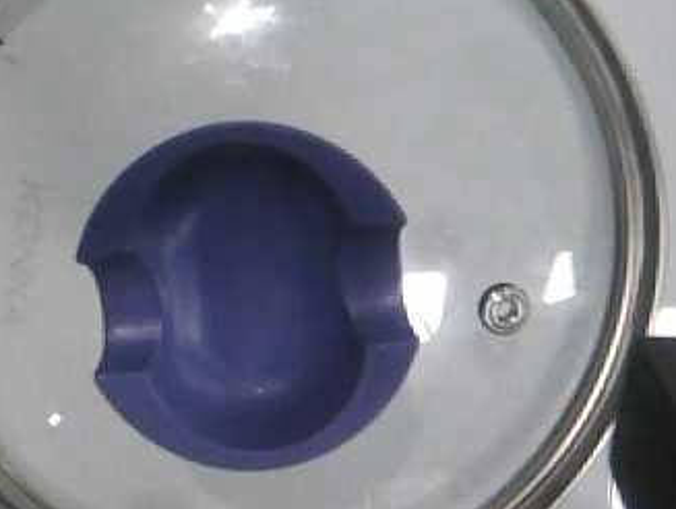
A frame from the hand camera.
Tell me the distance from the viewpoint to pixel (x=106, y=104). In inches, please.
roughly 8.8 in
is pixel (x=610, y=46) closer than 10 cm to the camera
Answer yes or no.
no
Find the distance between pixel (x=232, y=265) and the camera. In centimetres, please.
roughly 18.0 cm
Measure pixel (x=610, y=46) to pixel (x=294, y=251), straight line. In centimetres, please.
roughly 8.7 cm
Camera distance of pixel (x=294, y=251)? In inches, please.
roughly 7.1 in
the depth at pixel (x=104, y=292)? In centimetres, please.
roughly 17.5 cm
